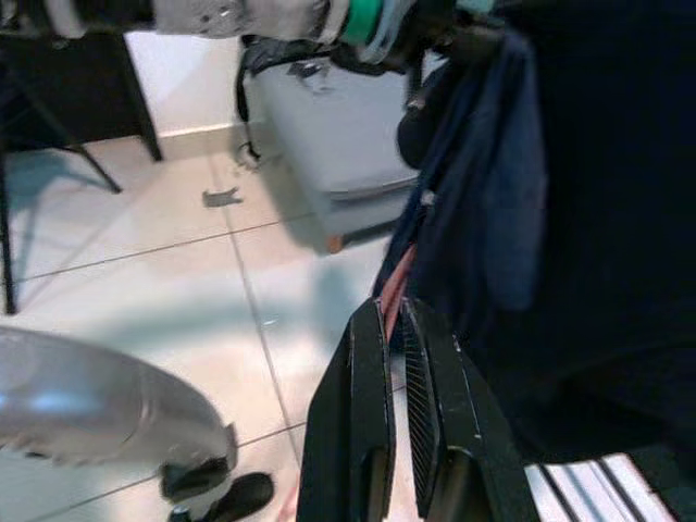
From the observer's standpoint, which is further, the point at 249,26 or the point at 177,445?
the point at 177,445

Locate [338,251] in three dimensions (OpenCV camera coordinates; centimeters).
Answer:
(-2.1, -0.4, 97.9)

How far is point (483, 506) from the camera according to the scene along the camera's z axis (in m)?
0.06

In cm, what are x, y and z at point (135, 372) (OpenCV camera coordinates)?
(-17.9, 10.0, 36.1)

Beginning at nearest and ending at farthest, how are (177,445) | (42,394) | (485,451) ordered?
(485,451) < (42,394) < (177,445)

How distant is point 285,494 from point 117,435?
51.0 centimetres

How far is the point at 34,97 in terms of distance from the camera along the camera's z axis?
878 mm

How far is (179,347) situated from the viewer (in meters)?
0.86

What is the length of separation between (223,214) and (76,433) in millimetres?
731

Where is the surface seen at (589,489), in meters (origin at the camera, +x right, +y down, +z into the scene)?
(0.433, 0.424, 0.766)

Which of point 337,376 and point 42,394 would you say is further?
point 42,394

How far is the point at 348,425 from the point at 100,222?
106.3 centimetres

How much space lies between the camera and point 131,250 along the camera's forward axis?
0.95 meters

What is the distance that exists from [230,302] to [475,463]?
0.89 meters

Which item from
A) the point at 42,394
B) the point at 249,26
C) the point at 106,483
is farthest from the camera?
the point at 106,483

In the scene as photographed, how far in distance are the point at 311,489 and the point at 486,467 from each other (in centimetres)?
2.7

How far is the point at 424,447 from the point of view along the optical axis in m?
0.07

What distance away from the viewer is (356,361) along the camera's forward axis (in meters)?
0.08

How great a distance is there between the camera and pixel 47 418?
0.30m

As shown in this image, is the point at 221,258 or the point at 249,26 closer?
the point at 249,26

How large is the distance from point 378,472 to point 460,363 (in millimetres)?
26

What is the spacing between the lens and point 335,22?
8.58 inches

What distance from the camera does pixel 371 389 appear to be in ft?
0.25
